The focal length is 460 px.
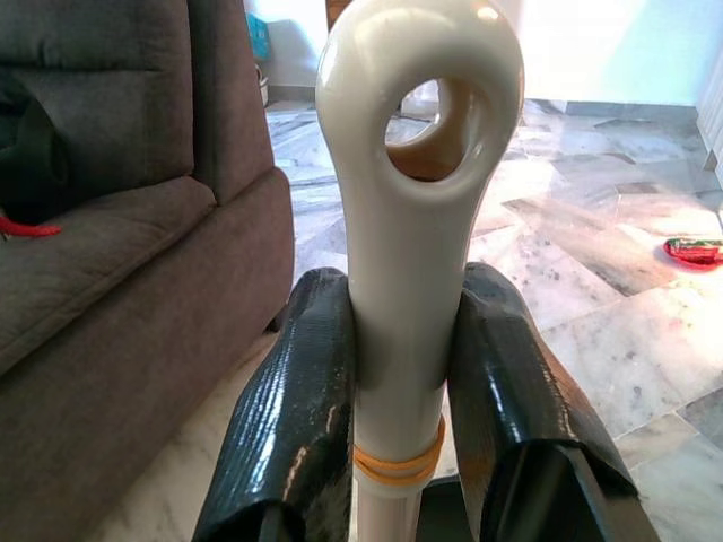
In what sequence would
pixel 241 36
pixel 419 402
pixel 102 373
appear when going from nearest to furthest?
1. pixel 419 402
2. pixel 102 373
3. pixel 241 36

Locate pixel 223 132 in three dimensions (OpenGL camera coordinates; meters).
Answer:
(-0.254, 0.250, -0.836)

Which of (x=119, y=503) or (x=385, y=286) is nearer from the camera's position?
(x=385, y=286)

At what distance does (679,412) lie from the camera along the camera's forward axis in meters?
0.942

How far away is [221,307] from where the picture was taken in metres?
0.869

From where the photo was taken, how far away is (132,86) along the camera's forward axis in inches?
29.48

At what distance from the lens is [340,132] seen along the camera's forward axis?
0.209ft

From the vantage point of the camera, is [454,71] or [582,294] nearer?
[454,71]

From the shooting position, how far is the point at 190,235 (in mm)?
797

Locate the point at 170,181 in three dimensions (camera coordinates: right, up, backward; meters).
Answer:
(-0.335, 0.155, -0.801)

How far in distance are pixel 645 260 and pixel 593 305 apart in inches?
11.21

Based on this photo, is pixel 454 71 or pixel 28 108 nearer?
pixel 454 71

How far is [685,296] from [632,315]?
17.7cm

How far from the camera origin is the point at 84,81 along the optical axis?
755 mm

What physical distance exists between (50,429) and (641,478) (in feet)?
3.159

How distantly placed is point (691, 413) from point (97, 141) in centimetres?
123.2

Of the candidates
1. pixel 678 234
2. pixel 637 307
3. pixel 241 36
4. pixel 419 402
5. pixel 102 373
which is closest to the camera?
pixel 419 402

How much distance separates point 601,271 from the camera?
133.0 centimetres

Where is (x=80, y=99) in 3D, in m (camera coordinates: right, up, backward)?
(-0.463, 0.280, -0.756)

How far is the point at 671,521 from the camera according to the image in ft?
2.576

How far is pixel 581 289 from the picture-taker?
1.273 meters

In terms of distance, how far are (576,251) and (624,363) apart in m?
0.453

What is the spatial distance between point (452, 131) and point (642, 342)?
1239mm
